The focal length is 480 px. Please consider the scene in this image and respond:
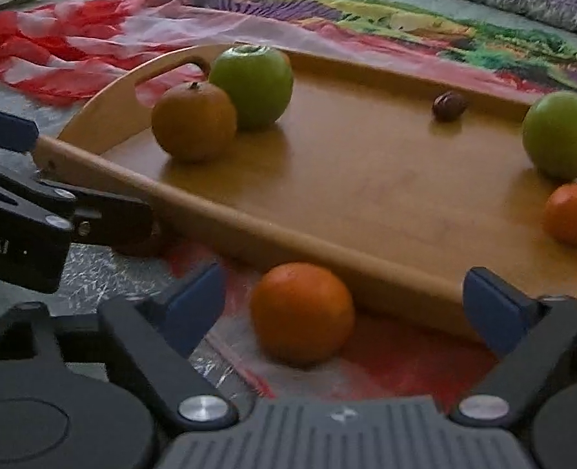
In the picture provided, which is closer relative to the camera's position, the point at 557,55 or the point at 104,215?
the point at 104,215

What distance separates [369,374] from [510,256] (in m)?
0.100

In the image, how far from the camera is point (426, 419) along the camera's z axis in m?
0.058

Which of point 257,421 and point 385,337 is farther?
point 385,337

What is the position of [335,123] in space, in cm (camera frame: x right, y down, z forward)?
(3.4, -8.0, 33.9)

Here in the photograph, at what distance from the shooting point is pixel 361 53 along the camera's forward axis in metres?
0.494

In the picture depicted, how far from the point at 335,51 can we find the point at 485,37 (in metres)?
0.233

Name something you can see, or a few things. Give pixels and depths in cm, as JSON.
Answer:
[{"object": "orange", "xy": [302, 312], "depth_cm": 17.5}]

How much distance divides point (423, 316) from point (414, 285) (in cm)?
1.4

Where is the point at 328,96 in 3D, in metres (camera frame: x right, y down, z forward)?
(0.032, -0.111, 0.378)

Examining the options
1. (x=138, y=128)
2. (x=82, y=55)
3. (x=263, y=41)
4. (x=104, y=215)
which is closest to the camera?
(x=104, y=215)

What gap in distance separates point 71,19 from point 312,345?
596 mm

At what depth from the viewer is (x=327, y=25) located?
544 millimetres

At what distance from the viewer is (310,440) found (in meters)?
0.056

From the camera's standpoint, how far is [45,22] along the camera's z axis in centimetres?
52.9

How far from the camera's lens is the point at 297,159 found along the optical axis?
0.296 meters

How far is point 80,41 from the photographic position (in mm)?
467

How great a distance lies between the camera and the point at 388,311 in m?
0.192
